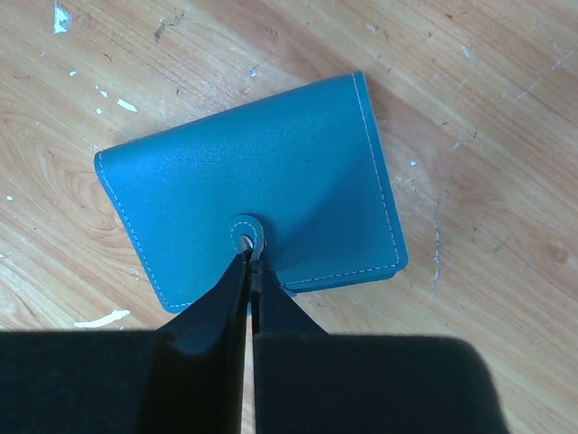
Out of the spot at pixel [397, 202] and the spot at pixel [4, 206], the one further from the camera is the spot at pixel [4, 206].
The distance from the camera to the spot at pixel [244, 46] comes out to 143 mm.
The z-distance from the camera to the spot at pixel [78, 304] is 190 mm.
